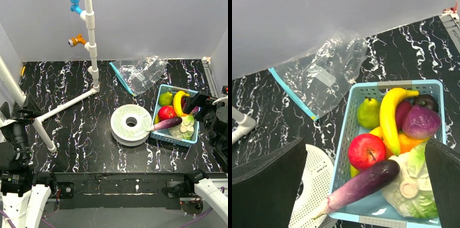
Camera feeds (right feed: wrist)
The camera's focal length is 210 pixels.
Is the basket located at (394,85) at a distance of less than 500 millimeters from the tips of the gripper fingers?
yes
